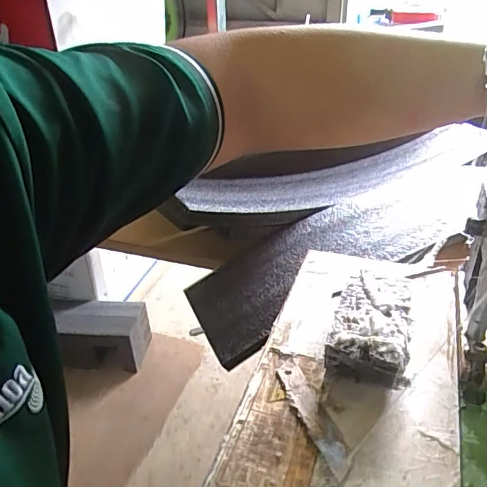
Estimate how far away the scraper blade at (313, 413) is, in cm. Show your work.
Edge pixels: (281, 363), (347, 473)
Real size: about 8.8 cm
Apparent size = sqrt((347 - 281)^2 + (473 - 363)^2) = 128 px
Focal length: about 470 px
Depth = focal length * real size / apparent size = 470 * 8.8 / 128 = 32.3 cm
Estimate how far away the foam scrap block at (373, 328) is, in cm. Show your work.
Edge pixels: (368, 272), (368, 380)
Real size: about 8.6 cm
Apparent size = 380 - 272 = 108 px
Depth = focal length * real size / apparent size = 470 * 8.6 / 108 = 37.4 cm
